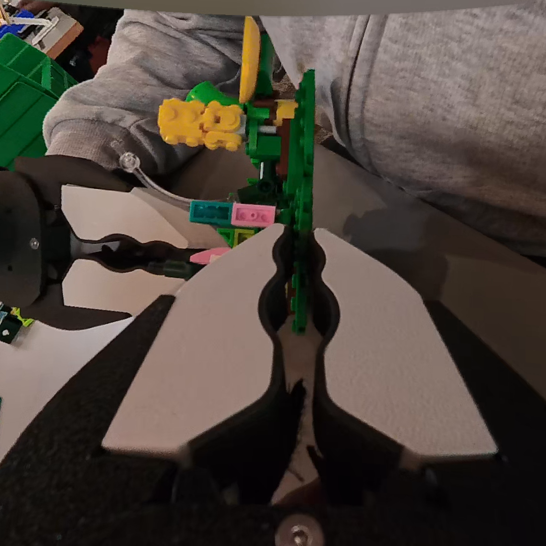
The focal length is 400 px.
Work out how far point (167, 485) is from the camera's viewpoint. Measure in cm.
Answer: 6.2 centimetres
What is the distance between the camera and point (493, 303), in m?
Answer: 0.153 metres
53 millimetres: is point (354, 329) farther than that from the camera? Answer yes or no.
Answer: Yes
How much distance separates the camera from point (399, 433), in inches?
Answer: 2.6 inches
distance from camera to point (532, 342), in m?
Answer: 0.139 metres
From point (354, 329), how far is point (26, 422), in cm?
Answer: 29.7 centimetres
